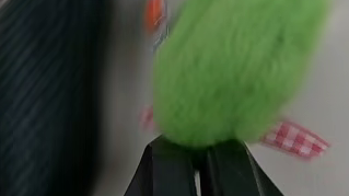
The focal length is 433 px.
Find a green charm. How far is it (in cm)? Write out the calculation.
Location: (242, 37)
Endpoints: (184, 1), (306, 66)
Size in the image = sqrt((306 - 184)^2 + (66 - 1)^2) = 138 px
True size: about 2.7 cm
Distance = focal length * true size / size in the image = 433 * 2.7 / 138 = 8.5 cm
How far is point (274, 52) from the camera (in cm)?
7.8
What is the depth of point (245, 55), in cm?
7.7
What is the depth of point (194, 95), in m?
0.08
